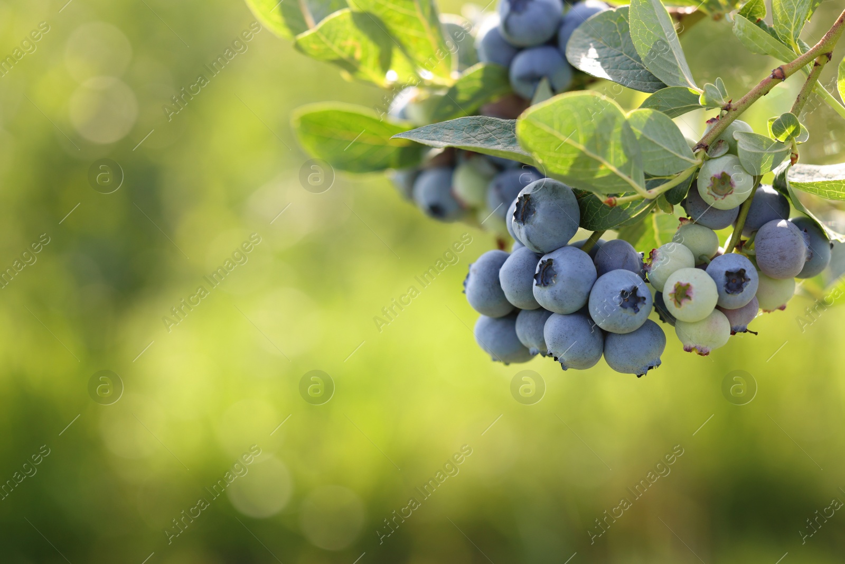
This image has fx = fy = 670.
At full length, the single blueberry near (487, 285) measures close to 1.5 cm.
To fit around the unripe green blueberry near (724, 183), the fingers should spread 1.1 cm.
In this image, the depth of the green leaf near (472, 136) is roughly 13.0 cm.
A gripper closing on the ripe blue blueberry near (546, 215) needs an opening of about 1.5 cm.
